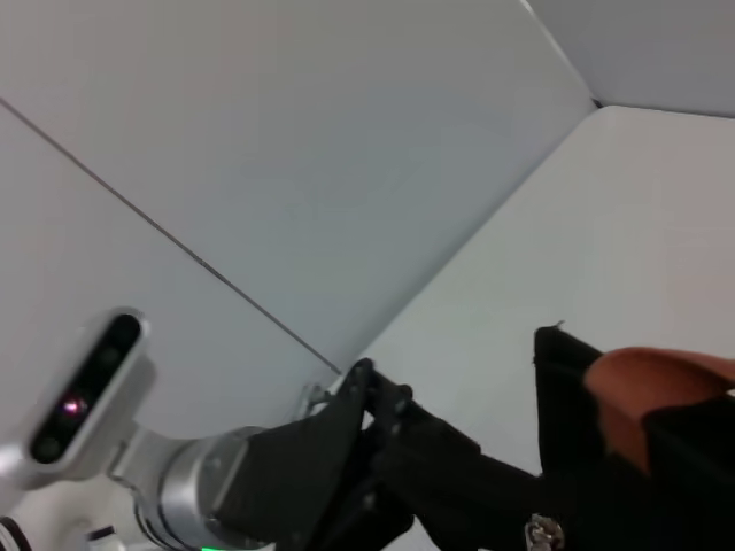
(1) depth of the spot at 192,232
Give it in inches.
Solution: 26.8
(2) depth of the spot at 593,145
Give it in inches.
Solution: 28.1
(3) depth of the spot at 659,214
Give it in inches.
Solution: 22.6
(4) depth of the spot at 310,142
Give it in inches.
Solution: 27.2
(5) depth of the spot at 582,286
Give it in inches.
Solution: 22.7
